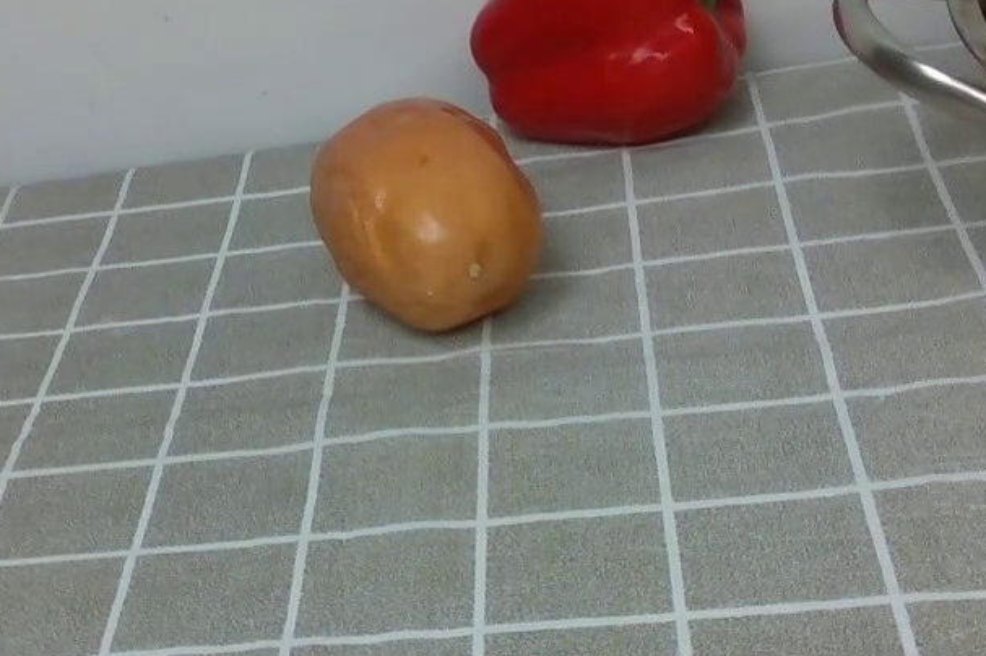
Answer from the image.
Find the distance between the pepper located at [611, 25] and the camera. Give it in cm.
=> 47.2 cm
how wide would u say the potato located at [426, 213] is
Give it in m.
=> 0.061 m
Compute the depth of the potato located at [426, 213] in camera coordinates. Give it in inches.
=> 16.0 in
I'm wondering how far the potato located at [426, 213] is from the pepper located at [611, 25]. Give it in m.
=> 0.116 m
